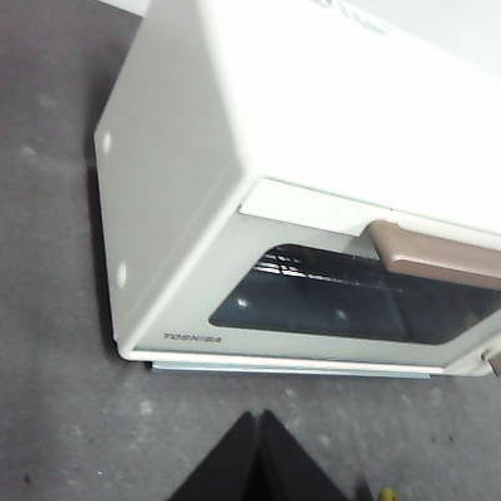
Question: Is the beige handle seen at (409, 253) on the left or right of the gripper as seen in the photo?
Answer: Right

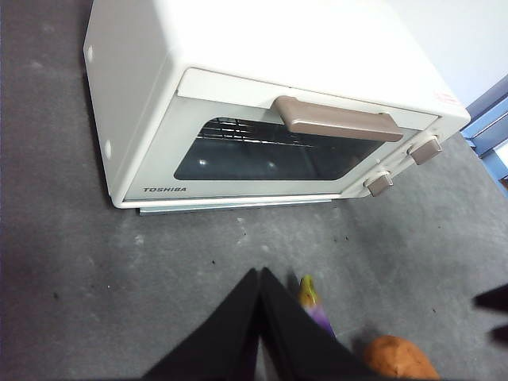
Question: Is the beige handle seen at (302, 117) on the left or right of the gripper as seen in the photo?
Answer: Right

